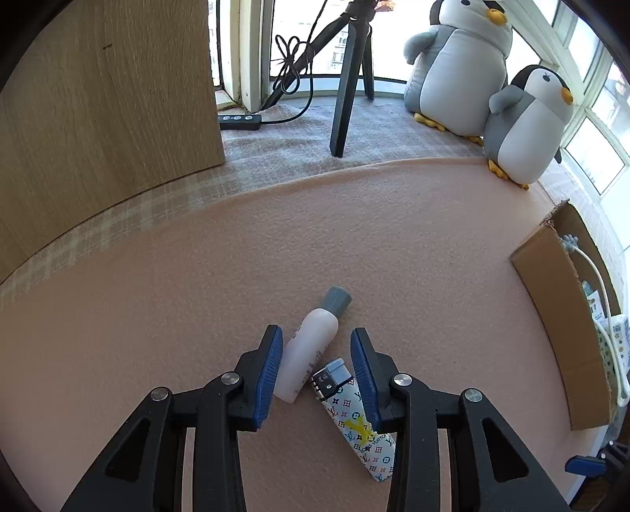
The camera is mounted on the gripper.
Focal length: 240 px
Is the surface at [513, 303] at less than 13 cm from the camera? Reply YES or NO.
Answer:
NO
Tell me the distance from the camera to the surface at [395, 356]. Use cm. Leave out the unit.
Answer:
14.3
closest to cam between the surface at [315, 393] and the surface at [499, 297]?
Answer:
surface at [315, 393]
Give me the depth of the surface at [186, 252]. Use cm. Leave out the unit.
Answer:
15.9
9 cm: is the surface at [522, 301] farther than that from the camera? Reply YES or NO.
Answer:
YES
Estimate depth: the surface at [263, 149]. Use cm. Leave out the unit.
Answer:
22.2
